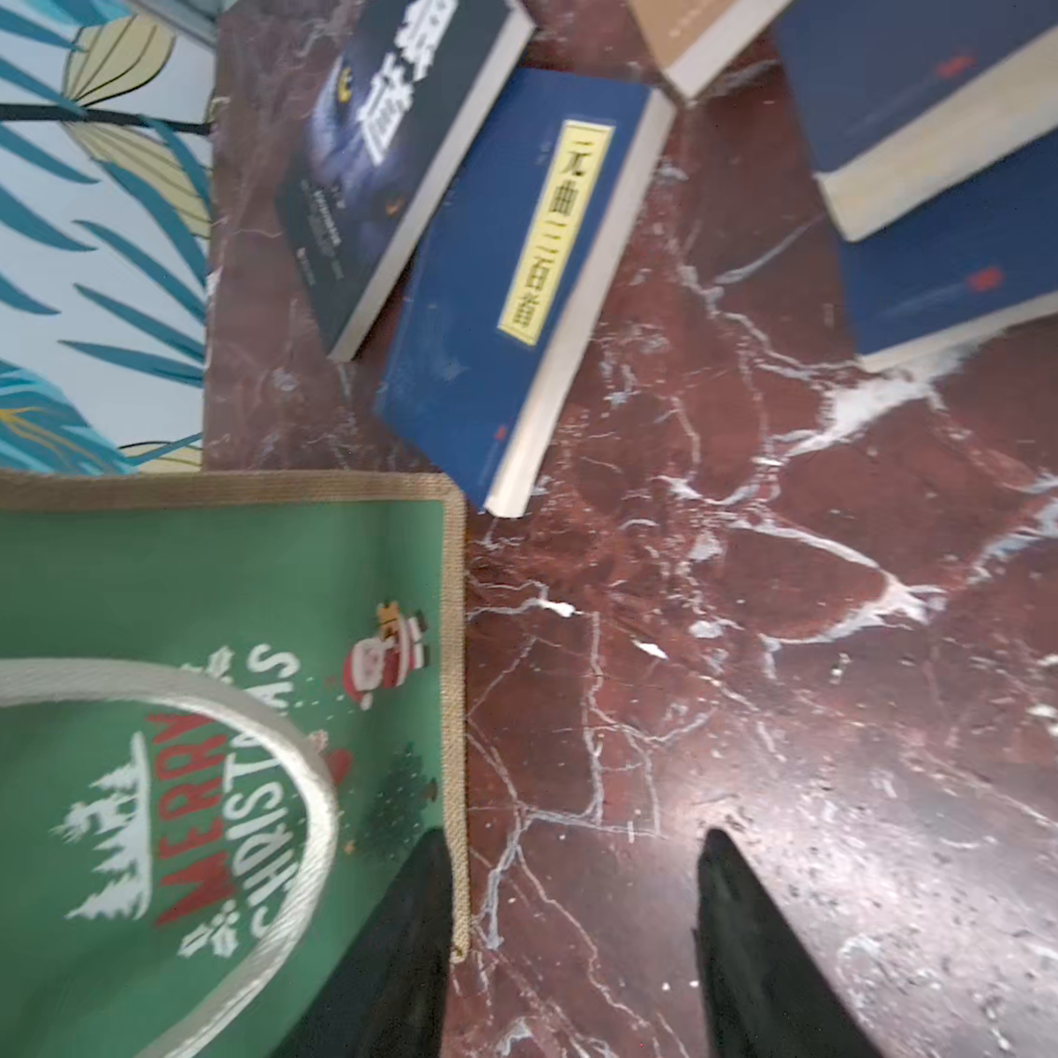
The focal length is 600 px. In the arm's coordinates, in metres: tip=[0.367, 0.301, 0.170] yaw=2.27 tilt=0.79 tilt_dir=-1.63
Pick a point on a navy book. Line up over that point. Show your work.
Navy book: pixel (527, 236)
Spot straight below the gripper: (821, 688)
Gap right in the image ≈ -0.128 m
Gap up in the image ≈ 0.190 m
Image right, in the arm's axes = (cos(yaw), sin(yaw)) = (cos(2.27), sin(2.27)) = (-0.644, 0.765)
Image up, in the arm's axes = (-sin(yaw), cos(yaw)) = (-0.765, -0.644)
Move = gap right * image right + gap up * image up = -0.128 * (-0.644, 0.765) + 0.190 * (-0.765, -0.644) = (-0.063, -0.220) m
New position = tip + move = (0.367, 0.301) + (-0.063, -0.220) = (0.304, 0.081) m
Distance to move = sqrt((-0.063)^2 + (-0.220)^2) = 0.229 m
Lined up to begin with (within 0.02 m)? 0.229 >= 0.02, so no
